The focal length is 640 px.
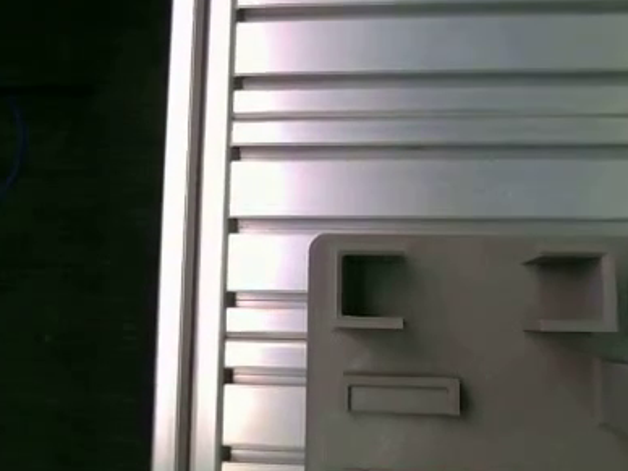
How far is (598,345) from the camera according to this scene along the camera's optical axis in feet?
1.063

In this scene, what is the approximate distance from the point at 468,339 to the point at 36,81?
1.243 metres

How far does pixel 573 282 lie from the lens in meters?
0.324

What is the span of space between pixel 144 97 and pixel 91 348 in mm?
513

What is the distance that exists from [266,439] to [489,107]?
209mm

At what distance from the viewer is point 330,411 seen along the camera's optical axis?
1.055 feet

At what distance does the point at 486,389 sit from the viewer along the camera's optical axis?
32.3 cm

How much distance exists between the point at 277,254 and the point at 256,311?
0.104 feet

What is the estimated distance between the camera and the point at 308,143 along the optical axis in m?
0.343

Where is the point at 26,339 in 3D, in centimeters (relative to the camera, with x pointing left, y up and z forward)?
(57.0, -20.6, 127.1)

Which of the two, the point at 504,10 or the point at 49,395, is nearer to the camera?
the point at 504,10

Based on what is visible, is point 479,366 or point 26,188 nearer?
point 479,366

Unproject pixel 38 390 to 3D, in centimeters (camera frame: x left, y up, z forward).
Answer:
(54.4, -30.7, 126.1)

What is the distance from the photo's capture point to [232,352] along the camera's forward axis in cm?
33.4

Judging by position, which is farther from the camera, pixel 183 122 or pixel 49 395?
pixel 49 395

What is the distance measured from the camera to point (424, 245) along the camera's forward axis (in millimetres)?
328

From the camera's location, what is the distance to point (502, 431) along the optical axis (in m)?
0.322

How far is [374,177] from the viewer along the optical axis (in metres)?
0.338

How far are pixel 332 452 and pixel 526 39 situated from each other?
238 millimetres

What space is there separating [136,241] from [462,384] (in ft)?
3.422

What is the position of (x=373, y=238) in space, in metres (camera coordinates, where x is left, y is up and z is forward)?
(-0.030, -0.002, 0.329)
